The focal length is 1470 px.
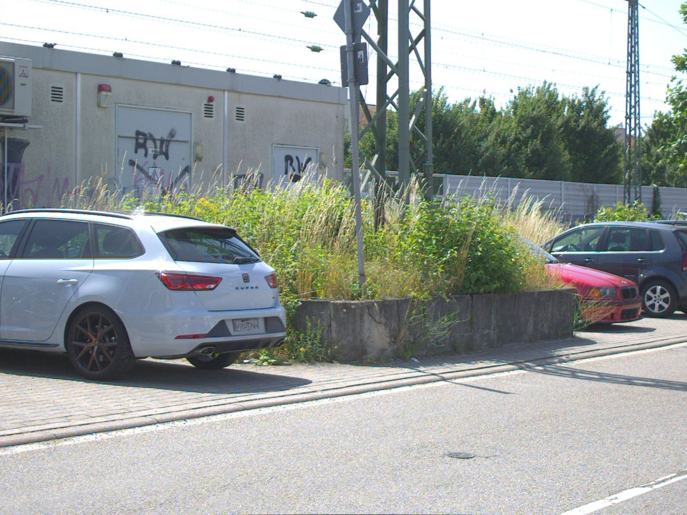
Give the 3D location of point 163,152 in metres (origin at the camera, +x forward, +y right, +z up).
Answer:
(21.16, -2.58, 1.51)

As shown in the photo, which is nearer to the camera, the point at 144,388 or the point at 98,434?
the point at 98,434

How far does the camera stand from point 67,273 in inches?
504

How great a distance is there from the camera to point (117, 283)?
12.5m

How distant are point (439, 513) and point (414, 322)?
6.86m

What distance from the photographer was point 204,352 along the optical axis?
12133 mm

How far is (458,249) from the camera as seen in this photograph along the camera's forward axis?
52.5ft

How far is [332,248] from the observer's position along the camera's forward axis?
54.5ft

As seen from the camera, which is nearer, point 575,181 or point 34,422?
point 34,422

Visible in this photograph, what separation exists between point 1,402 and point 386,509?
4.31m

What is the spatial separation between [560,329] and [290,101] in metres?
7.58

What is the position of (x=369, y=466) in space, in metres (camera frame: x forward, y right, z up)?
(9.21, 0.16, -1.30)

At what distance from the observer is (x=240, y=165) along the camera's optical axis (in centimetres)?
2252

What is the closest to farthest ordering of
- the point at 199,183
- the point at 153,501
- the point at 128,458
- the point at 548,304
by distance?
the point at 153,501, the point at 128,458, the point at 548,304, the point at 199,183

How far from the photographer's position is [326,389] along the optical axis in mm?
12703

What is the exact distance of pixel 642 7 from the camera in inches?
2856

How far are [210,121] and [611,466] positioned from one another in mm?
13441

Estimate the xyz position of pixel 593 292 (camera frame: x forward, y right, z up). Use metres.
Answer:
(19.68, 3.34, -0.46)

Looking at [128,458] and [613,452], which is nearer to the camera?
[128,458]

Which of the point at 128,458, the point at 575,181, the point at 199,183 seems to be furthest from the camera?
the point at 575,181

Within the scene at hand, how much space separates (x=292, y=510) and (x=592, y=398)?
5801 mm

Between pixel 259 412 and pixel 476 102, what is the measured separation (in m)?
58.4

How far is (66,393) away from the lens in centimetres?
1179
